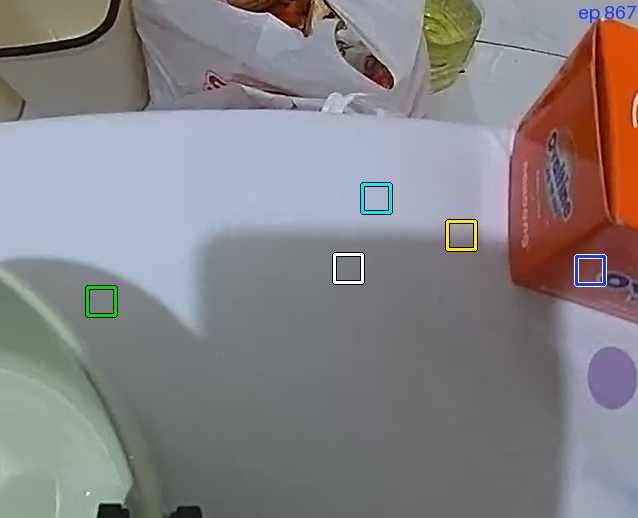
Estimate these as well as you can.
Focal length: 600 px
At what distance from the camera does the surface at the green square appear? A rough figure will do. It's 15cm away.
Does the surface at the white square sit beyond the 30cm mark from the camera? no
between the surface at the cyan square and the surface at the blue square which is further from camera The more distant is the surface at the cyan square.
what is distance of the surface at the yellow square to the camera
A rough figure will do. 16cm.
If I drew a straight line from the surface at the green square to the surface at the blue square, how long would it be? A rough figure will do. It's about 12cm.
